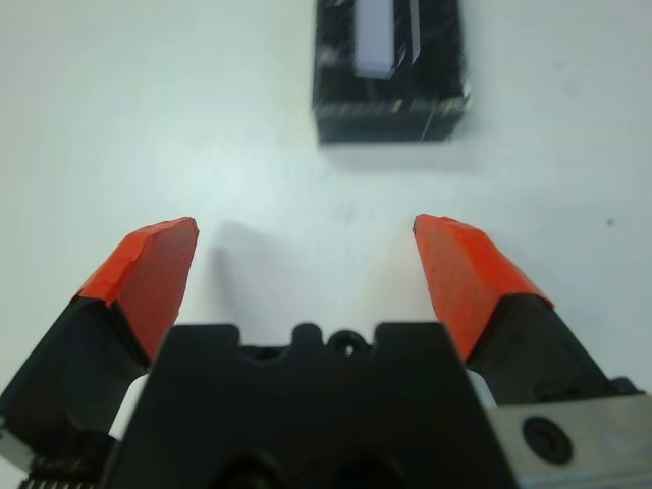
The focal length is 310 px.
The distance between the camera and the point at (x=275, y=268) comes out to 12.1 cm.
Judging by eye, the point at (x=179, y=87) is 14.6 cm from the camera.
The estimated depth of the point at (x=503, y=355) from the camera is 7.0 cm.
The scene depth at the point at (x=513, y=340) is 6.8 cm.
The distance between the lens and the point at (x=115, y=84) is 15.2 cm.
